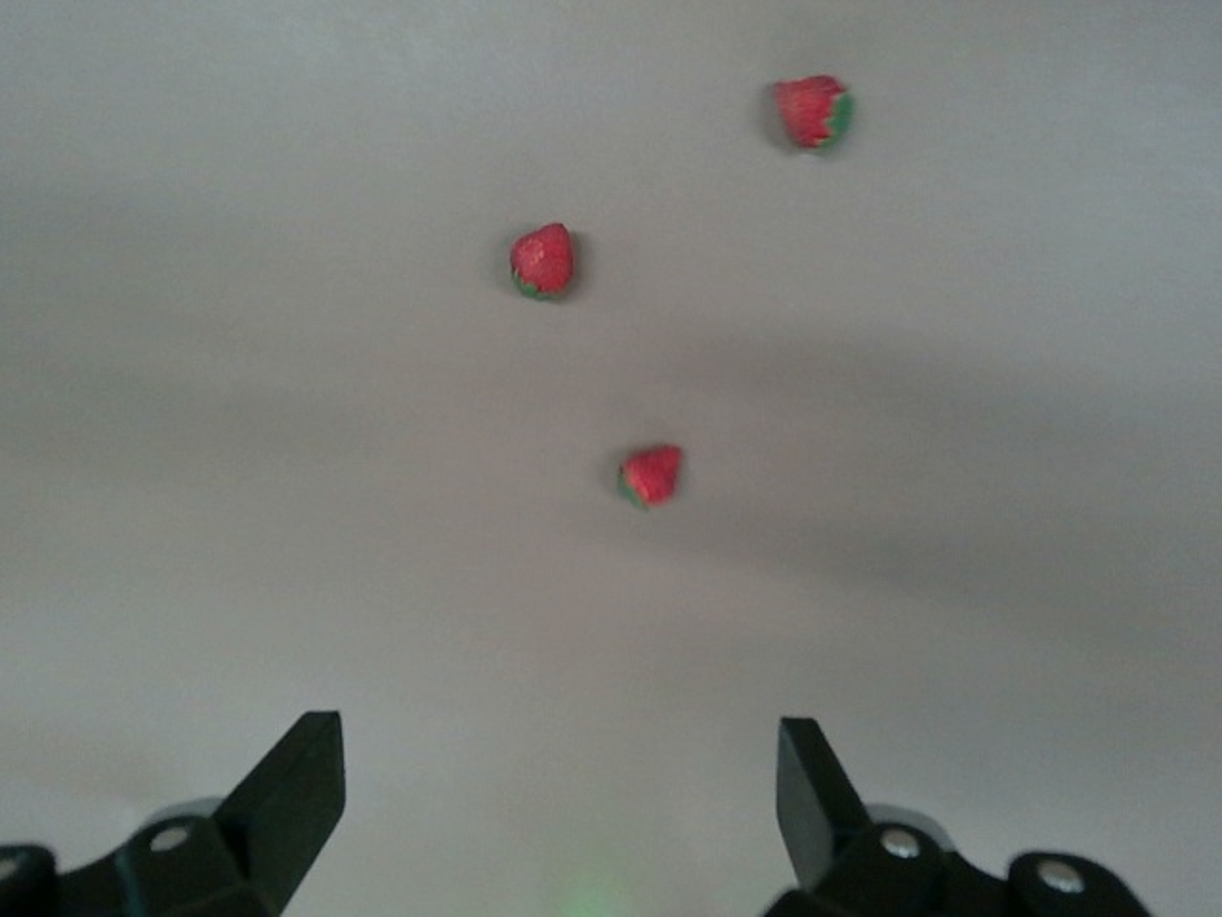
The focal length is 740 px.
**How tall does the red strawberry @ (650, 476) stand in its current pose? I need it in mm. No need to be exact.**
About 24mm

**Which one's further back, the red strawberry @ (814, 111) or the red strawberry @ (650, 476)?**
The red strawberry @ (650, 476)

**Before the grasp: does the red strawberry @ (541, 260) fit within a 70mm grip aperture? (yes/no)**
Yes

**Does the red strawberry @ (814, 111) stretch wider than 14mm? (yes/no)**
Yes

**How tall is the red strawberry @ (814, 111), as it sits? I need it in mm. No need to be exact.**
About 22mm

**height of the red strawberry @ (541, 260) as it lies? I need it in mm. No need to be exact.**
About 27mm

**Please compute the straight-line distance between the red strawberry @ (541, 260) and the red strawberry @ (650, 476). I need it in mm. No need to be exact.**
About 127mm

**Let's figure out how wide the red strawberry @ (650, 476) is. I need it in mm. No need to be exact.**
About 32mm

